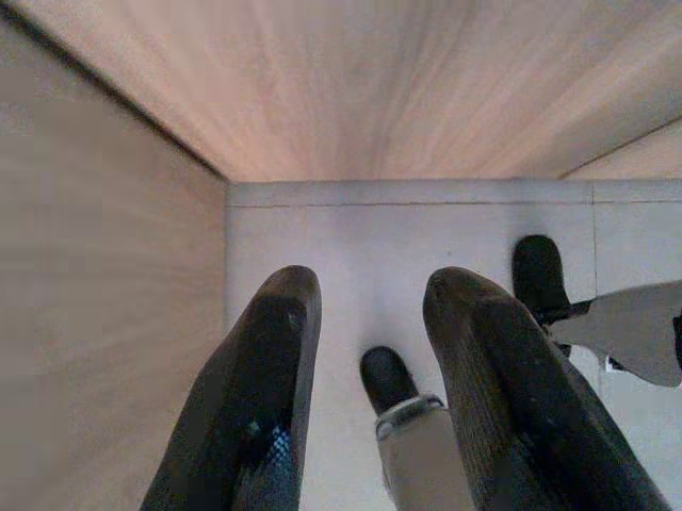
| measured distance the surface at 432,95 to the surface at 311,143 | 0.163 metres. |
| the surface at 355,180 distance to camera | 0.654 metres. |
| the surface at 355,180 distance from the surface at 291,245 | 0.138 metres. |
